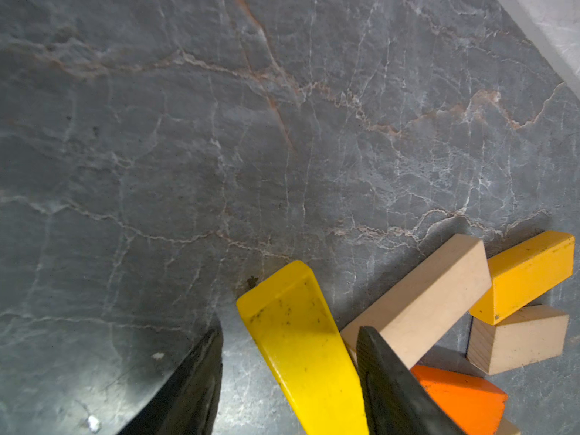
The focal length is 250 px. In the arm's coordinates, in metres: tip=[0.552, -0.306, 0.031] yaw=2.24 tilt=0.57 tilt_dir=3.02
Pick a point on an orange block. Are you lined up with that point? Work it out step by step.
Orange block: pixel (472, 401)
Spot straight below the gripper: (290, 346)
Offset right in the image ≈ 0.115 m
Offset up in the image ≈ -0.061 m
Image right, in the arm's axes = (cos(yaw), sin(yaw)) = (cos(2.24), sin(2.24)) = (-0.620, 0.784)
Image up, in the arm's axes = (-sin(yaw), cos(yaw)) = (-0.784, -0.620)
Move = offset right × image right + offset up × image up = 0.115 × (-0.620, 0.784) + (-0.061) × (-0.784, -0.620) = (-0.023, 0.128) m
New position = tip + move = (0.552, -0.306) + (-0.023, 0.128) = (0.529, -0.178) m
Length of the move = √((-0.023)² + 0.128²) = 0.130 m
Lined up (within 0.02 m)? 0.130 ≥ 0.02, so no
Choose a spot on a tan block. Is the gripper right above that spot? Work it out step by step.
Tan block: pixel (421, 307)
Spot straight below the gripper: (290, 346)
Offset right in the image ≈ 0.065 m
Offset up in the image ≈ 0.003 m
Image right, in the arm's axes = (cos(yaw), sin(yaw)) = (cos(2.24), sin(2.24)) = (-0.620, 0.784)
Image up, in the arm's axes = (-sin(yaw), cos(yaw)) = (-0.784, -0.620)
Move = offset right × image right + offset up × image up = 0.065 × (-0.620, 0.784) + 0.003 × (-0.784, -0.620) = (-0.043, 0.049) m
New position = tip + move = (0.552, -0.306) + (-0.043, 0.049) = (0.509, -0.257) m
Length of the move = √((-0.043)² + 0.049²) = 0.065 m
Lined up (within 0.02 m)? 0.065 ≥ 0.02, so no
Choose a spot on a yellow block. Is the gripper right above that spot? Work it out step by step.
Yellow block: pixel (534, 266)
Spot straight below the gripper: (290, 346)
Offset right in the image ≈ 0.161 m
Offset up in the image ≈ 0.010 m
Image right, in the arm's axes = (cos(yaw), sin(yaw)) = (cos(2.24), sin(2.24)) = (-0.620, 0.784)
Image up, in the arm's axes = (-sin(yaw), cos(yaw)) = (-0.784, -0.620)
Move = offset right × image right + offset up × image up = 0.161 × (-0.620, 0.784) + 0.010 × (-0.784, -0.620) = (-0.108, 0.120) m
New position = tip + move = (0.552, -0.306) + (-0.108, 0.120) = (0.444, -0.186) m
Length of the move = √((-0.108)² + 0.120²) = 0.161 m
Lined up (within 0.02 m)? 0.161 ≥ 0.02, so no
